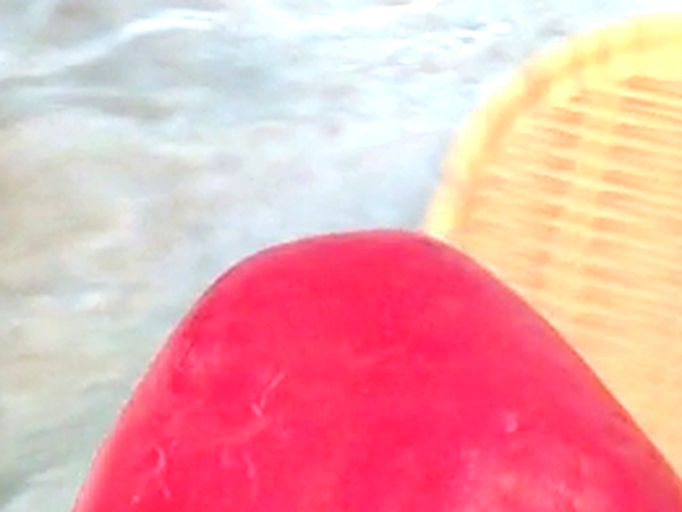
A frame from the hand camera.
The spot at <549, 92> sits 11 in from the camera.
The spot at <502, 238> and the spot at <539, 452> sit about 7 in from each other.
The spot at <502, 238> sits 10 in from the camera.
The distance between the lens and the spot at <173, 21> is 13 in.
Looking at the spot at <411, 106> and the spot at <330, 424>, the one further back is the spot at <411, 106>.
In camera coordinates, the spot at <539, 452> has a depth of 3 in.
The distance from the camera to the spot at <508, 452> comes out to 3 in.
